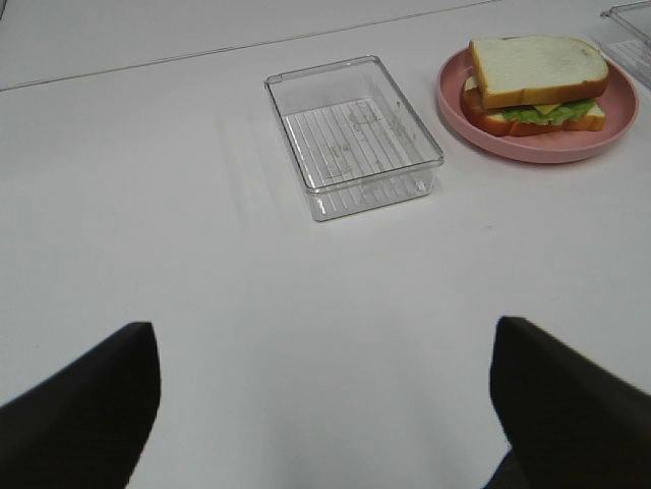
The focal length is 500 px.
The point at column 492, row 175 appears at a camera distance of 509 millimetres.
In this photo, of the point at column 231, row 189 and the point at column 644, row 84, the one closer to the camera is the point at column 231, row 189.
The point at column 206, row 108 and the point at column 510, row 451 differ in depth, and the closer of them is the point at column 510, row 451.
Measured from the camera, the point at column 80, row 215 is 494 millimetres away.
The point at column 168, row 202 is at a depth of 502 millimetres.
